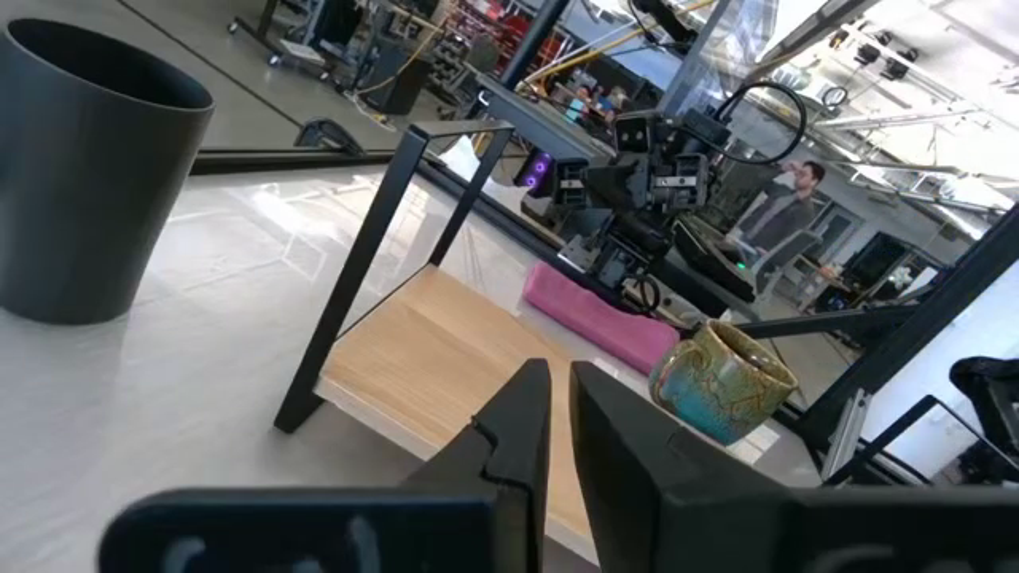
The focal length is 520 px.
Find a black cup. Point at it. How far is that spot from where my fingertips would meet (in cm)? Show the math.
Where the fingertips would meet: at (561, 381), depth ≈ 11.0 cm
Black cup: at (104, 110), depth ≈ 21.5 cm
Forward = object depth - fingertip depth = 21.5 - 11.0 = 10.5 cm
Right of the fingertips ≈ -18.3 cm
Down from the fingertips ≈ -9.6 cm
Distance = √(forward² + right² + down²) = √(10.5² + (-18.3)² + (-9.6)²) = 23.2 cm
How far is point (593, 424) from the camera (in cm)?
8.3
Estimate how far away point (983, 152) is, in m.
3.190
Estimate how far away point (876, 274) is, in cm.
338.2
